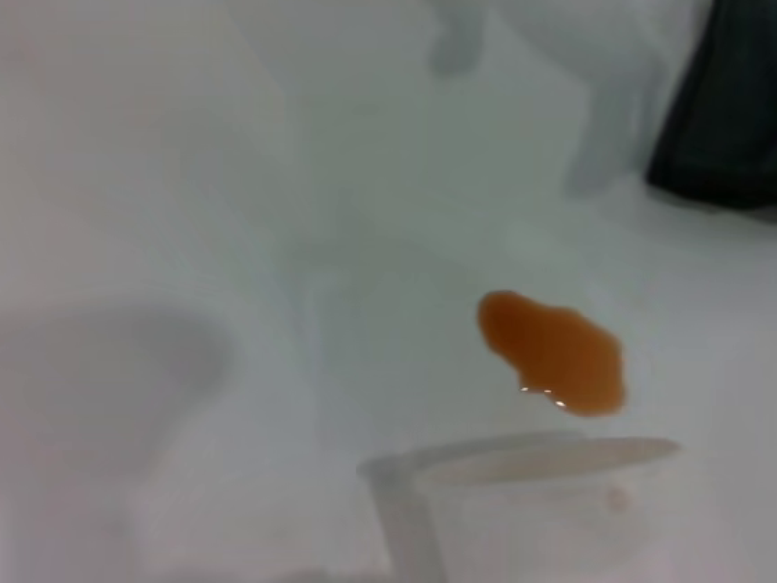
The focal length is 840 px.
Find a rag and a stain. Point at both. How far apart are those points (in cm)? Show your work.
Rag: at (767, 112), depth ~ 30.1 cm
Stain: at (553, 352), depth ~ 28.1 cm
Difference in the image plane ~ 11.5 cm
Depth difference = 30.1 - 28.1 = 2.0 cm
Straight-line distance = sqrt(difference in the image plane**2 + depth difference**2) = sqrt(11.5**2 + 2.0**2) = 11.7 cm
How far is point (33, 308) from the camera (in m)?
0.250
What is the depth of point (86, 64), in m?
0.275
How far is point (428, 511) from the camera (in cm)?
25.7
